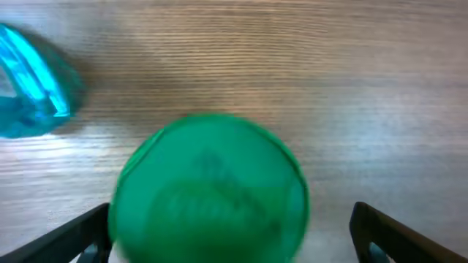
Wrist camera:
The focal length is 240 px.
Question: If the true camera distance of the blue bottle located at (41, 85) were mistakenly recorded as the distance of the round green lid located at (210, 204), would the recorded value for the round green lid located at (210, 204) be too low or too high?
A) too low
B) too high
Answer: B

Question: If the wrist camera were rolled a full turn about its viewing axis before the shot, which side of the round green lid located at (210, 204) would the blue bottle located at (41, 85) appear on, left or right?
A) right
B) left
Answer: B

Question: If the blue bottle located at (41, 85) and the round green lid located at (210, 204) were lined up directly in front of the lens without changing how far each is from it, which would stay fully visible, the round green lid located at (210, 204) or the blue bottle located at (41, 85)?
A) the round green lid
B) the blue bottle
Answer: A

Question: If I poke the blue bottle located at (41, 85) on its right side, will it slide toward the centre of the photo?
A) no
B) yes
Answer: A

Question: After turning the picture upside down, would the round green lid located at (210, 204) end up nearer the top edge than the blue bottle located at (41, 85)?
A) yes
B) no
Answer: A

